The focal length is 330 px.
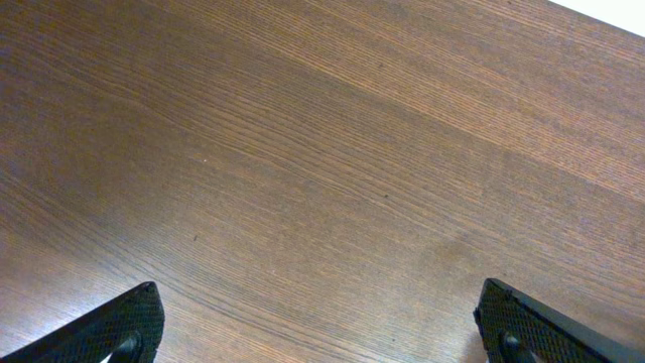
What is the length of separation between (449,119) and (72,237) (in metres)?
0.415

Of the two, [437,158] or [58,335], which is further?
[437,158]

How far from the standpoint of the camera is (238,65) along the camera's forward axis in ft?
1.106

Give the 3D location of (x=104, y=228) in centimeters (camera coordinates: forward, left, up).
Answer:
(34.3, 23.2, -4.9)

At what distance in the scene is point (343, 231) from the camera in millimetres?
336

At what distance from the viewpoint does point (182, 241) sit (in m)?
0.341

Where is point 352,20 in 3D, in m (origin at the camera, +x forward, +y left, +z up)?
(0.333, -0.030, 0.165)

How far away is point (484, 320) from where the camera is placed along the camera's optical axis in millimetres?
92

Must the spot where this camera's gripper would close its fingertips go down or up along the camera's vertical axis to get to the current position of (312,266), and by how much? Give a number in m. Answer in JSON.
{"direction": "down", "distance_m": 0.053}

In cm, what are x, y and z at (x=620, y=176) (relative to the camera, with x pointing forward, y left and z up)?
(32.7, -30.0, 0.5)

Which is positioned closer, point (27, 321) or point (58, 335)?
point (58, 335)

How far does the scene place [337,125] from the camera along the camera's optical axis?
1.099 feet

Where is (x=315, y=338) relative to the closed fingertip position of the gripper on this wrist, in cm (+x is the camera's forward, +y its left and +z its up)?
(24.3, 0.7, -12.8)

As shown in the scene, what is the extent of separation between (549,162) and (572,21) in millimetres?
144

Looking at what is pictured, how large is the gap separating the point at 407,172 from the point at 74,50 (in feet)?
1.223

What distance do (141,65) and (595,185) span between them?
48.3 centimetres

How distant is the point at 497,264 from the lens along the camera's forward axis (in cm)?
33.2

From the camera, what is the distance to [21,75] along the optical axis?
34.4 centimetres

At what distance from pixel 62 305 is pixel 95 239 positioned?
0.079m

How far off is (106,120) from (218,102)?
0.121 m

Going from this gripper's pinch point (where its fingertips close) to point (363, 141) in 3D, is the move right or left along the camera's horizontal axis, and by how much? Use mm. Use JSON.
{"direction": "right", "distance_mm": 42}

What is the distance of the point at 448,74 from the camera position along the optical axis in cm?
33.1

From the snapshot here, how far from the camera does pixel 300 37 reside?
13.19 inches

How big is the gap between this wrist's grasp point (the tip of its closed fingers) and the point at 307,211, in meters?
0.242
